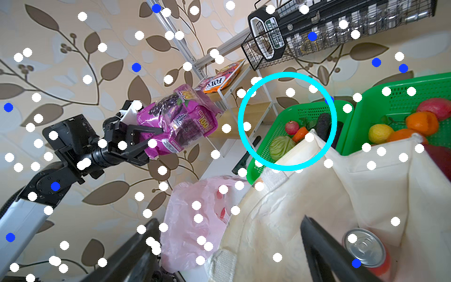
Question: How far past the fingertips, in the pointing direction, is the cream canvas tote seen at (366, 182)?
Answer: 10.5cm

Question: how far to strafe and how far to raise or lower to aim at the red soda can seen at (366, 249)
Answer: 22.2cm right, then 18.2cm down

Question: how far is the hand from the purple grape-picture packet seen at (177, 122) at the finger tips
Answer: 24.6cm

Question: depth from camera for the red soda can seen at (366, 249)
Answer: 25.8cm

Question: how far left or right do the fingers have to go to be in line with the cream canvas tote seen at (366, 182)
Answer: 18.9cm right

